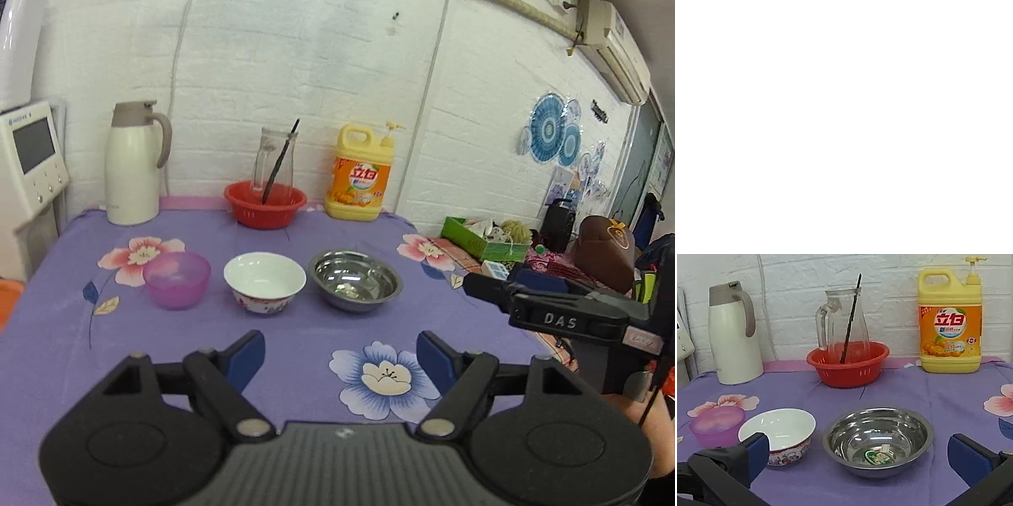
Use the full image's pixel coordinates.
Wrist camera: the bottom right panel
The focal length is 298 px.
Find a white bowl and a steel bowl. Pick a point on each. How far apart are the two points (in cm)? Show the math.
White bowl: pixel (781, 435), depth ≈ 44.4 cm
Steel bowl: pixel (879, 441), depth ≈ 41.7 cm
Difference across the image ≈ 15.0 cm
Depth difference = 44.4 - 41.7 = 2.7 cm
Total distance = sqrt(difference across the image^2 + depth difference^2) = sqrt(15.0^2 + 2.7^2) = 15.2 cm
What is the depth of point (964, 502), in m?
0.063
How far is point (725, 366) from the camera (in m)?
0.706
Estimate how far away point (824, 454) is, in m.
0.420
